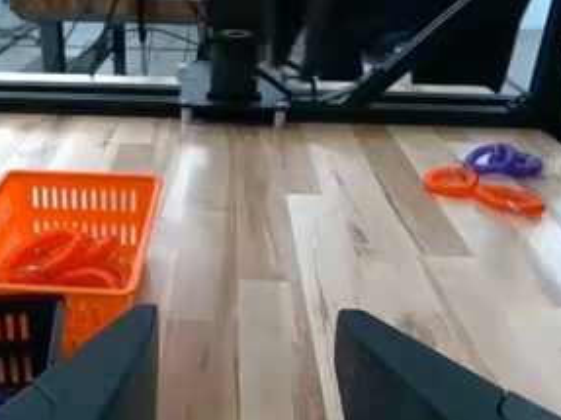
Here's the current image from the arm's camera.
the spot at (532, 65) vs the spot at (241, 311) closest: the spot at (241, 311)
camera-nearest of the spot at (245, 319) and the spot at (215, 252): the spot at (245, 319)
the spot at (399, 321) depth from viewpoint: 40.1 cm
range to the spot at (45, 303): 29.6 cm
the spot at (100, 260) depth from viewpoint: 39.9 cm
the spot at (215, 252) to the spot at (245, 319) dist: 8.3 cm
real distance the spot at (45, 303) to the spot at (399, 321): 21.5 cm
